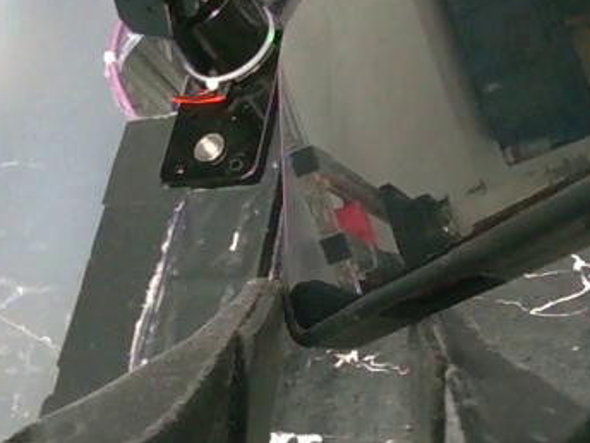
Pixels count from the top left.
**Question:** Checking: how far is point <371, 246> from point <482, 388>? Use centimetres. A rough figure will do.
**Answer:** 4

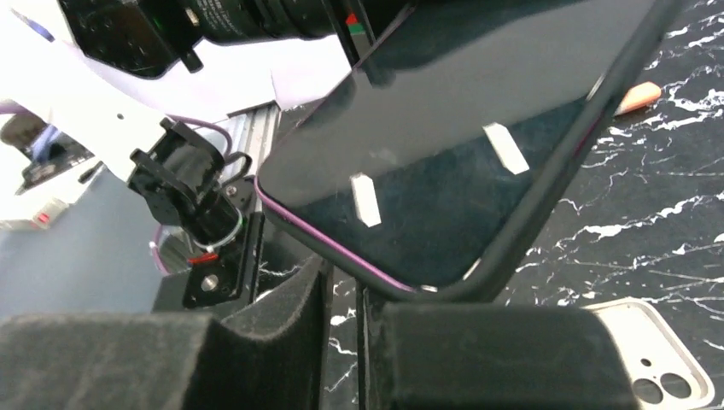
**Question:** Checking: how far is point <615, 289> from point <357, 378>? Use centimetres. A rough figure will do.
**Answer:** 22

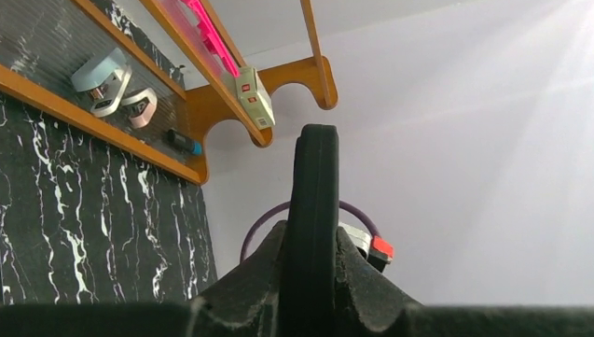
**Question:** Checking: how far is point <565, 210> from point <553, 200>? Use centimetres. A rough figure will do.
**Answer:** 3

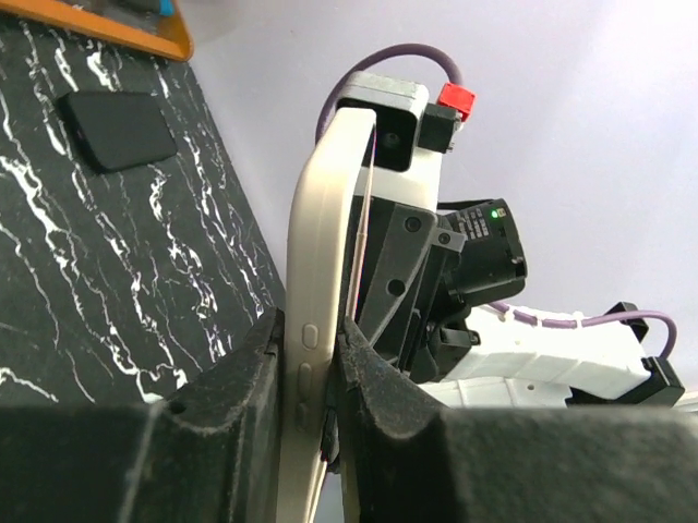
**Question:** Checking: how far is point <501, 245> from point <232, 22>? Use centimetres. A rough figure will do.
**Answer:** 59

